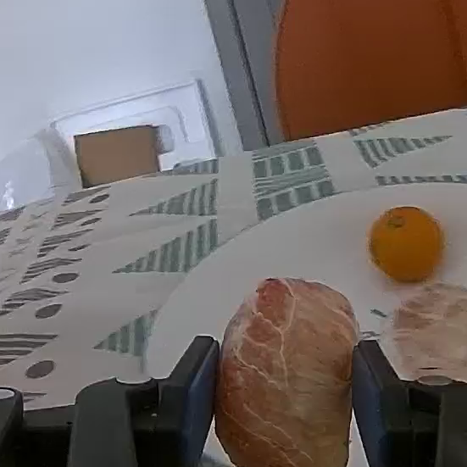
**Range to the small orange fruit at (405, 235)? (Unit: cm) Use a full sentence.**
The small orange fruit at (405, 235) appears at a camera distance of 30.7 cm.

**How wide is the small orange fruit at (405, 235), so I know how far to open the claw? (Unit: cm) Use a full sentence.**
The physical width of the small orange fruit at (405, 235) comes out to 3.9 cm.

